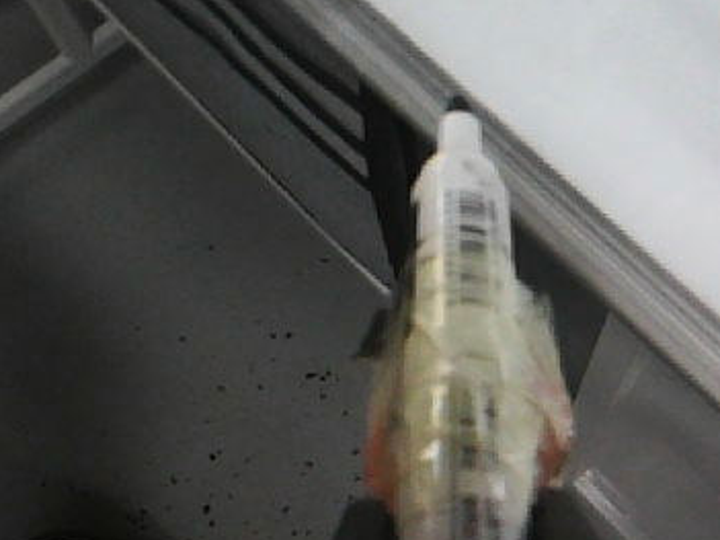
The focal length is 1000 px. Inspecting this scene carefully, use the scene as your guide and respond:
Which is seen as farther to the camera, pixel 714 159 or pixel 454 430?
pixel 714 159

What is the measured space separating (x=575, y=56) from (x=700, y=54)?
0.115 ft

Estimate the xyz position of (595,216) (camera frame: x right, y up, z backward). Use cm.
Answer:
(6.5, 1.5, -27.5)

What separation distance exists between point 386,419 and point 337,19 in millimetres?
212

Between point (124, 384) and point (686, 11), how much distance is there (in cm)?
100.4

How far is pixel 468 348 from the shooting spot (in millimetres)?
119

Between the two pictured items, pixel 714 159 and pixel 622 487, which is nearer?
pixel 714 159

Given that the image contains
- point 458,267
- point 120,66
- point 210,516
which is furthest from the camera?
point 120,66

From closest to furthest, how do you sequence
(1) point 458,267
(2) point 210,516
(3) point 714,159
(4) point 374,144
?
(1) point 458,267 → (3) point 714,159 → (4) point 374,144 → (2) point 210,516

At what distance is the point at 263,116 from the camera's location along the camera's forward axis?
24.18 inches

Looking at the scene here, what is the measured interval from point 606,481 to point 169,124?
83.5 cm

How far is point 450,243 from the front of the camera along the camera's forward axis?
0.13 metres

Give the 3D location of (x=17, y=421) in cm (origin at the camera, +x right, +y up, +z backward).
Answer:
(-37.6, -16.9, -115.9)

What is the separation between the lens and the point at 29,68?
1319 millimetres

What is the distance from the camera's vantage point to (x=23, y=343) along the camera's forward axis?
3.913 ft

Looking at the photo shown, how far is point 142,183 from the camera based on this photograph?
125.2cm

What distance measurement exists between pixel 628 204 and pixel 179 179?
1.03m

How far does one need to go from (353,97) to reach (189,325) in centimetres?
76.1

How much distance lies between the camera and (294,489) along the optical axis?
1.10 m

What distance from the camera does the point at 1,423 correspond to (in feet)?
3.80

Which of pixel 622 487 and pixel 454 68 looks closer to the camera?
pixel 454 68

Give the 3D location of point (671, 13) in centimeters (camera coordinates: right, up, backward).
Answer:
(7.6, 6.3, -24.3)

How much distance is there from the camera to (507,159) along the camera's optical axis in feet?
0.94
